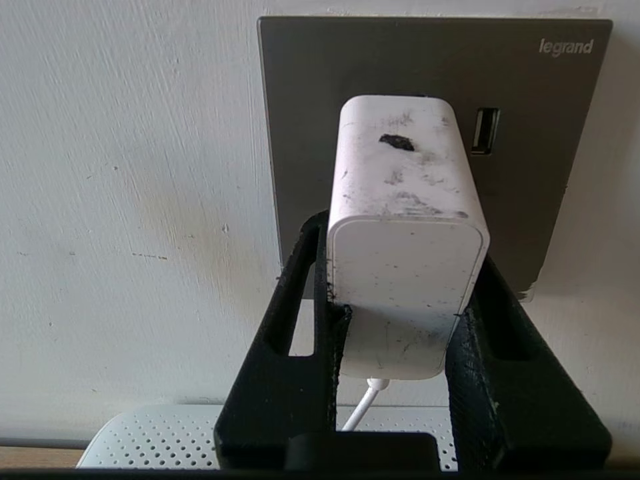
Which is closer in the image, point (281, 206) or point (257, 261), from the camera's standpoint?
point (281, 206)

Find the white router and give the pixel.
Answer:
(153, 437)

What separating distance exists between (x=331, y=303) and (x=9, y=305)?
176mm

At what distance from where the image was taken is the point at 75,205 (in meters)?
0.169

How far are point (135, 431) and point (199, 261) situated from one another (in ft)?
0.292

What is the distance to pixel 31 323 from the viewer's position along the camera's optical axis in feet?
0.673

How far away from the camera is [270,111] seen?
130mm

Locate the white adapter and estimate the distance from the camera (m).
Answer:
(403, 201), 0.085 m

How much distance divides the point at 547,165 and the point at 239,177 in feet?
0.332

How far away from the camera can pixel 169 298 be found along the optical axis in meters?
0.188

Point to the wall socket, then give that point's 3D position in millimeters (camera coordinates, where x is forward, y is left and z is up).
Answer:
[433,67], at (119, -32, 48)

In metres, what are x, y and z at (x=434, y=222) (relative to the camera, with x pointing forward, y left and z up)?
(0.081, -0.022, 0.003)

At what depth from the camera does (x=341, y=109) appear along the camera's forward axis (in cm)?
11.9

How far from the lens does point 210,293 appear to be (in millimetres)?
184

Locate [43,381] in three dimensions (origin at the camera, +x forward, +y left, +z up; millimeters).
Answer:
(225, 139, -71)

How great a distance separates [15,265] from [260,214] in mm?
111

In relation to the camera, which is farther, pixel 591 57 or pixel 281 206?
pixel 281 206

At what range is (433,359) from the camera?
0.107 meters

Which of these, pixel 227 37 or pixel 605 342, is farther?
pixel 605 342

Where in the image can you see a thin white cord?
(363, 405)

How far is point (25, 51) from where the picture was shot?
0.143m
